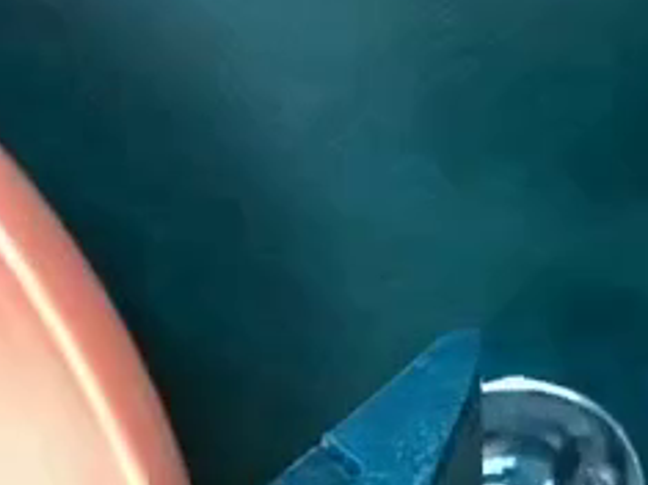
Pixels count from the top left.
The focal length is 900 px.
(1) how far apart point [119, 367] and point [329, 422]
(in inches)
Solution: Somewhere around 1.8 inches.
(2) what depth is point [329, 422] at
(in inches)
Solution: Maybe 6.6 inches.
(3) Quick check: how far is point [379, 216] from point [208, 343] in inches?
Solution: About 1.7 inches, straight-line.
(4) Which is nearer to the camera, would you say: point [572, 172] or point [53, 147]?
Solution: Point [572, 172] is the nearer one.
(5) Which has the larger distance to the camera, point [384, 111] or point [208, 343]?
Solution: Point [208, 343], by depth.
